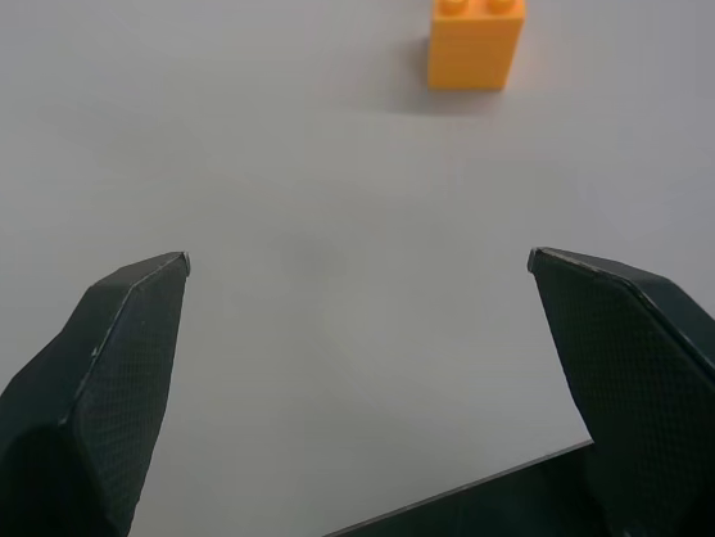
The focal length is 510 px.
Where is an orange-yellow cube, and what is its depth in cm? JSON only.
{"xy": [476, 19], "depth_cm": 17.1}
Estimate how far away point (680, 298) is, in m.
0.068
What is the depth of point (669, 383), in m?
0.063
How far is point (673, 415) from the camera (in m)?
0.062
